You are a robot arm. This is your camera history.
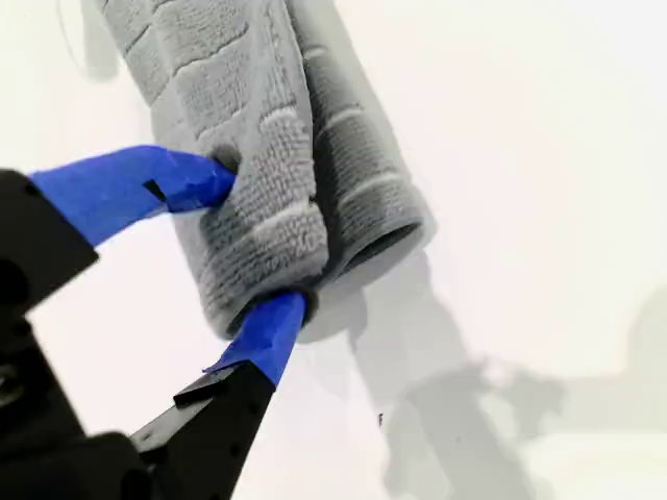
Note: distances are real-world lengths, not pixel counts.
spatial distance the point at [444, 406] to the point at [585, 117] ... 0.107 m.
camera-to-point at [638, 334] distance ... 0.132 m.
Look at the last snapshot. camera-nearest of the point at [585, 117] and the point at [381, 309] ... The point at [585, 117].
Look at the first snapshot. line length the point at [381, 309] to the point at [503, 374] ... 0.050 m.
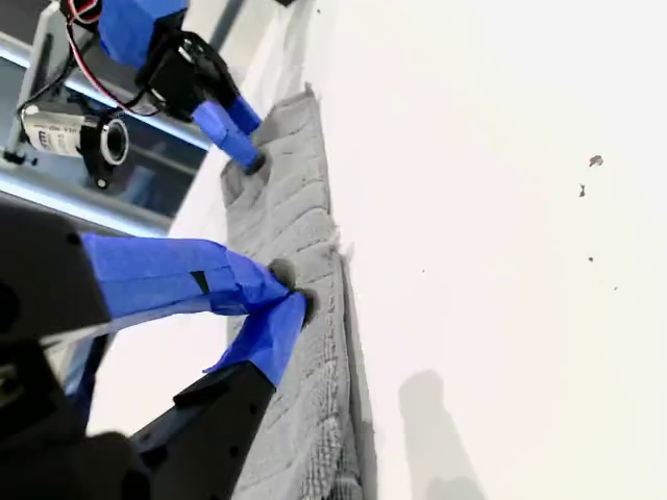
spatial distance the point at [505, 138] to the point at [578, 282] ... 0.070 m.
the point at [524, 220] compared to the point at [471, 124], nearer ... The point at [524, 220].
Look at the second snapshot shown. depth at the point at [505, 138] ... 0.178 m.
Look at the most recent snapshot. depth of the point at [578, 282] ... 0.130 m.
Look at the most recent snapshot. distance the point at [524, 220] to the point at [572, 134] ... 0.031 m.
